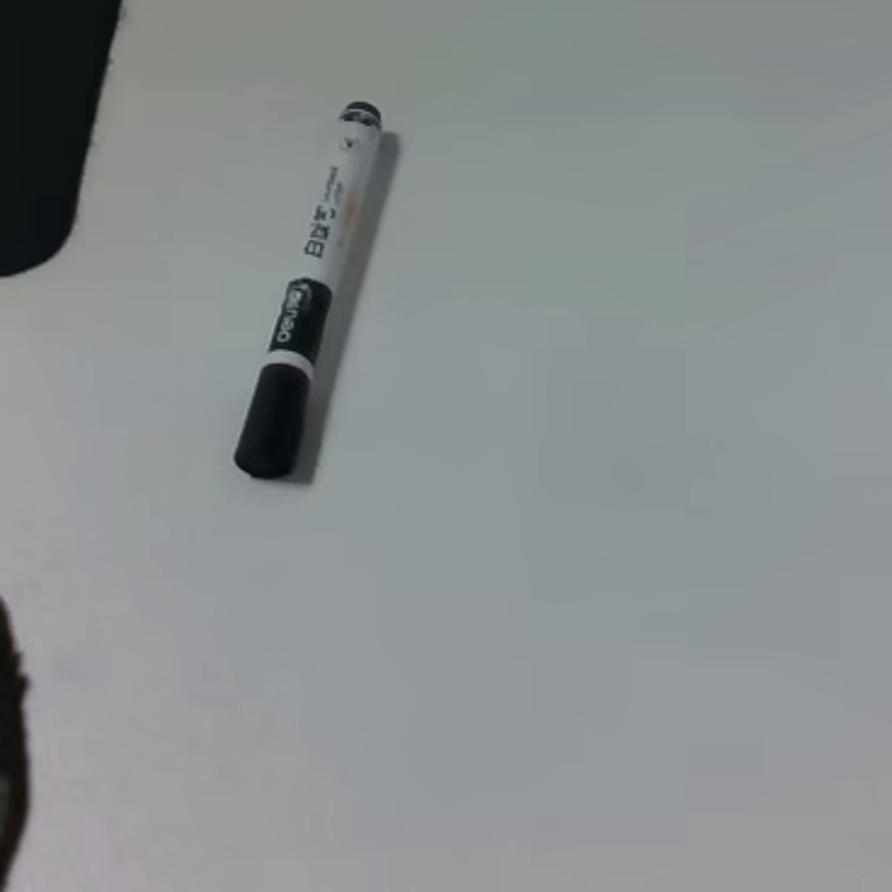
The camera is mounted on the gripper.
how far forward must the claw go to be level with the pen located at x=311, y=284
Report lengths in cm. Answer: 31cm.
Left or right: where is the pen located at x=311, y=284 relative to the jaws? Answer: Left.
